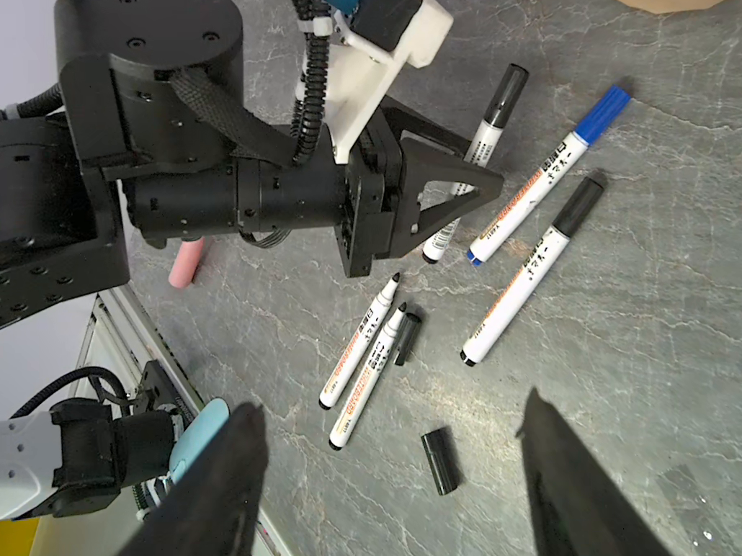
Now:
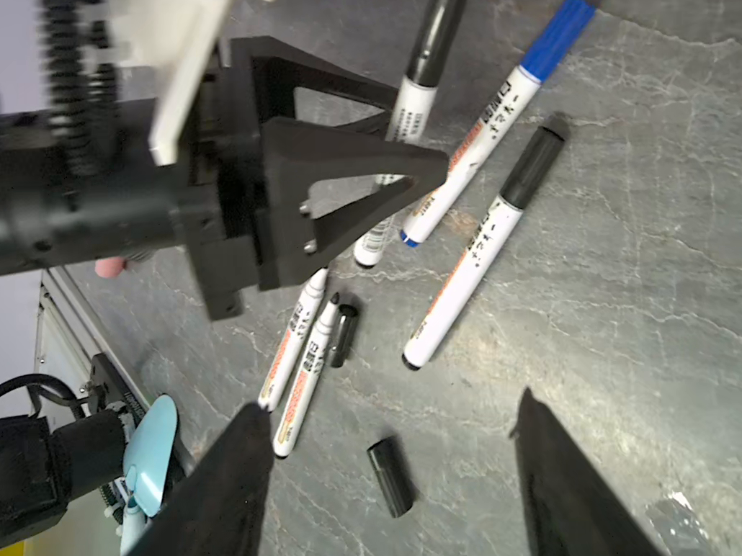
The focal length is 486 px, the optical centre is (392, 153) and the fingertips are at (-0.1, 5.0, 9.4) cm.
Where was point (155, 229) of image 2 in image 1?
[320, 208]
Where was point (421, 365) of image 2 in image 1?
[477, 362]
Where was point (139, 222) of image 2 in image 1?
[312, 202]
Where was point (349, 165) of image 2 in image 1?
[449, 173]
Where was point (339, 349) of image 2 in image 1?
[402, 351]
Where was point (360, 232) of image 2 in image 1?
[440, 226]
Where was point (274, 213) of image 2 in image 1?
[403, 199]
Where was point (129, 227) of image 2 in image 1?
[305, 204]
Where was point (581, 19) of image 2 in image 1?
[620, 103]
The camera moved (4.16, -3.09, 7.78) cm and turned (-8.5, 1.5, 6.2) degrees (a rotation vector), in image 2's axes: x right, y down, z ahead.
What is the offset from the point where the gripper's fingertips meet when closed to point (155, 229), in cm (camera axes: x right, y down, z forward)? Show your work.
Same point in image 1: (320, 208)
Lens distortion: small
With the camera's turn undone = (320, 208) rotated by (8.5, -1.5, -6.2) degrees = (310, 144)
Parallax in x = 310 - 155 = 155 px
Pixels from centre = 310 - 392 = -82 px
Depth = (focal length * move right - pixels from centre * move ahead) / parallax = (486 * 4.16 - (-82) * 7.78) / 155 = (2021.76 - (-637.96)) / 155 = 2659.72 / 155 = 17.2 cm
Right of the camera: about -8.4 cm
Down from the camera: about 2.5 cm
From the fingertips = (right, down, depth) - fingertips = (-8.4, 2.5, 17.2) - (-0.1, 5.0, 9.4) = (-8.3, -2.5, 7.8) cm
If I closed now, would that point be between the fingertips? no
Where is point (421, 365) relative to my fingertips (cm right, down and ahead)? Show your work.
Same point in image 1: (477, 362)
Lens distortion: small
With the camera's turn undone = (477, 362) rotated by (8.5, -1.5, -6.2) degrees = (477, 272)
Parallax in y = 272 - 365 = -93 px
Pixels from centre = 272 - 153 = 119 px
Depth = (focal length * move down - pixels from centre * move ahead) / parallax = (486 * (-3.09) - 119 * 7.78) / (-93) = (-1501.74 - 925.82) / (-93) = -2427.56 / (-93) = 26.1 cm
Right of the camera: about 1.6 cm
Down from the camera: about 10.7 cm
From the fingertips = (right, down, depth) - fingertips = (1.6, 10.7, 26.1) - (-0.1, 5.0, 9.4) = (1.7, 5.7, 16.7) cm
If I closed now, would that point be between the fingertips? no
